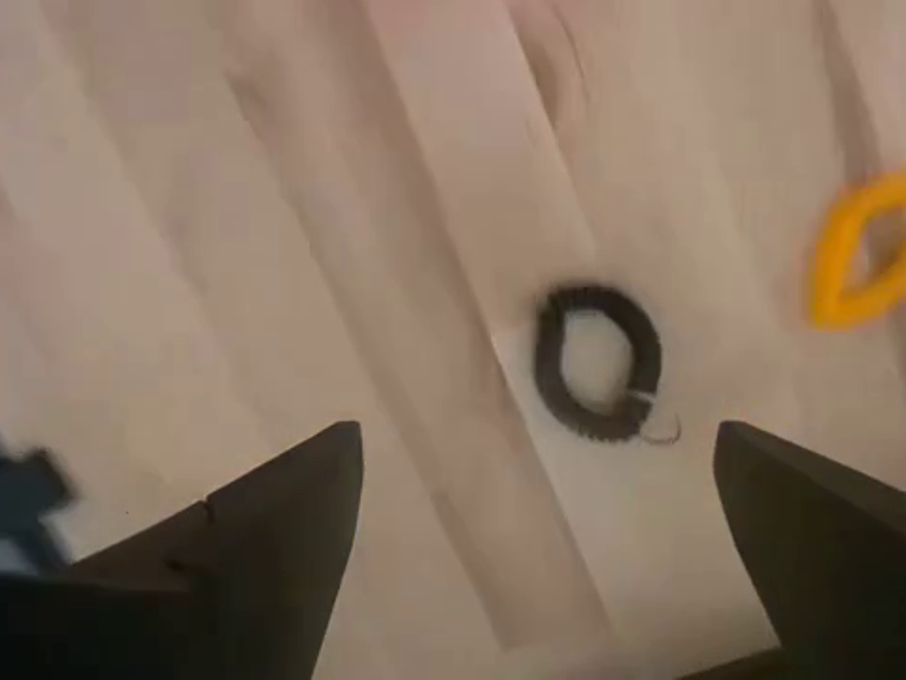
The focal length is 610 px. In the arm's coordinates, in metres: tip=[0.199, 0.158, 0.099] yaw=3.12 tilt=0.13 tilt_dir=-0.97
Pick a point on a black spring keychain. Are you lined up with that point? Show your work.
Black spring keychain: at (599, 365)
Spot straight below the gripper: (541, 315)
Error right in the image ≈ 0.021 m
Error up in the image ≈ -0.019 m
Image right, in the arm's axes = (cos(yaw), sin(yaw)) = (cos(3.12), sin(3.12)) = (-1.000, 0.022)
Image up, in the arm's axes = (-sin(yaw), cos(yaw)) = (-0.022, -1.000)
Move = error right × image right + error up × image up = 0.021 × (-1.000, 0.022) + (-0.019) × (-0.022, -1.000) = (-0.021, 0.019) m
Goal = tip + move = (0.199, 0.158) + (-0.021, 0.019) = (0.178, 0.177) m
Distance to move = √((-0.021)² + 0.019²) = 0.028 m
Lined up (within 0.02 m)? 0.028 ≥ 0.02, so no
